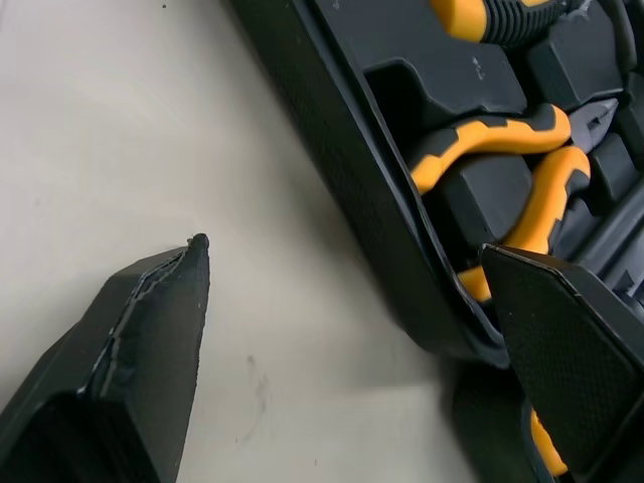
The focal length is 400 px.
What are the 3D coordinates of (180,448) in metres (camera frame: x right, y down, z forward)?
(-0.027, 0.039, 0.073)

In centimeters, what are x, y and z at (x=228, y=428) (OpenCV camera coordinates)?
(-2.2, 4.5, 9.4)

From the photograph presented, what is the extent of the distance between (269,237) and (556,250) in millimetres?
96

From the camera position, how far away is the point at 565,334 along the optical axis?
6.9cm

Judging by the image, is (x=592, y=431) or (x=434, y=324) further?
(x=434, y=324)

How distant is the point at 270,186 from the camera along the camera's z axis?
0.352ft

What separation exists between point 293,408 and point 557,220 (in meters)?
0.100

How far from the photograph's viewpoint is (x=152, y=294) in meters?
0.066

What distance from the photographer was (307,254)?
11.1 cm

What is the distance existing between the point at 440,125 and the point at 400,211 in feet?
0.110

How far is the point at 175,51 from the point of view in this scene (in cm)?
10.1

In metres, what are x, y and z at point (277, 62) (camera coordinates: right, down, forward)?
(-0.012, -0.048, 0.107)

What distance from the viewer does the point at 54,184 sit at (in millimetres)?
84

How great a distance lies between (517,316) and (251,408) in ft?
0.216

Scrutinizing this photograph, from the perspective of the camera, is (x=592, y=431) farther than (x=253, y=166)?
No

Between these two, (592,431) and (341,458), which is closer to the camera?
(592,431)

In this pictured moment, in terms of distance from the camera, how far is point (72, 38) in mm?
90

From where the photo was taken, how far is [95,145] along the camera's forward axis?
0.291 feet

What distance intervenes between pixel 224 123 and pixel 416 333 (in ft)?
0.269

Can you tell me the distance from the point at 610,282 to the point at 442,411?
7.8 cm

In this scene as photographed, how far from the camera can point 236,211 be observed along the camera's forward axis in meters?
0.102
